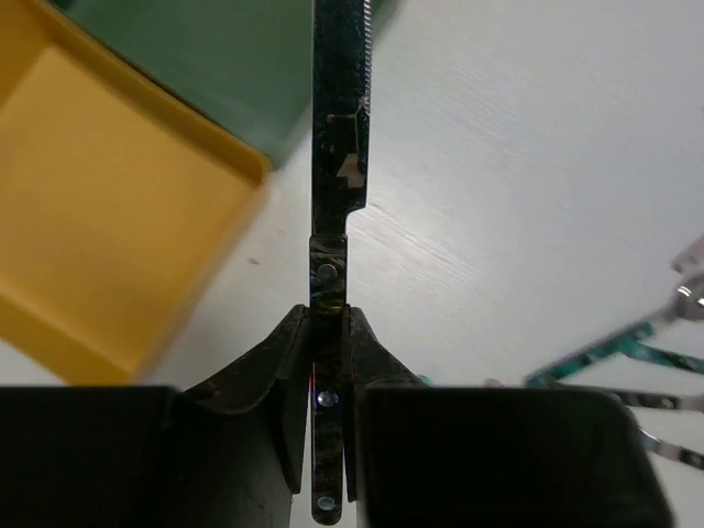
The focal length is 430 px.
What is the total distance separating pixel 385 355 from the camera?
0.320 ft

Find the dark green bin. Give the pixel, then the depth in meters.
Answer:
(221, 56), 0.323 meters

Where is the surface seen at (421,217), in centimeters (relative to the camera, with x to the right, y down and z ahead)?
(6.1, -4.0, 34.0)

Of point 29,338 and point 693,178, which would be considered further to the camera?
point 693,178

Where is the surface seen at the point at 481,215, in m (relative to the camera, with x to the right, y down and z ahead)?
(0.110, -0.043, 0.345)

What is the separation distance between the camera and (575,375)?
0.353 metres

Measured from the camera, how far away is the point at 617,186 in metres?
0.359

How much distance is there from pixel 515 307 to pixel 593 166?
0.136 m

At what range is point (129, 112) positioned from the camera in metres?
0.315

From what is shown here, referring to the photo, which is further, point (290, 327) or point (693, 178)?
point (693, 178)

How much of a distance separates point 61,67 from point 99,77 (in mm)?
28

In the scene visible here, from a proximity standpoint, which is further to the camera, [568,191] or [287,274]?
[568,191]

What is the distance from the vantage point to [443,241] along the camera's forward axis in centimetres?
34.2

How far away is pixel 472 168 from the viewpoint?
0.345 metres

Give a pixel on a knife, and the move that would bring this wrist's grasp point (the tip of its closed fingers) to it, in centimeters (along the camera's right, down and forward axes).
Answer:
[336,154], offset (0.3, -4.9, -2.7)

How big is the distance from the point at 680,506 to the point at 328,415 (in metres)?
0.400

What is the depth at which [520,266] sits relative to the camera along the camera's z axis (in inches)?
13.74

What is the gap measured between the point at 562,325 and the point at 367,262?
170mm

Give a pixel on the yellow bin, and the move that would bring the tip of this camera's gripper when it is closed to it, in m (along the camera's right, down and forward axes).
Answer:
[100,220], offset (-0.172, -0.051, 0.163)

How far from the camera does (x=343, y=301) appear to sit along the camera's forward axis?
5.21 inches
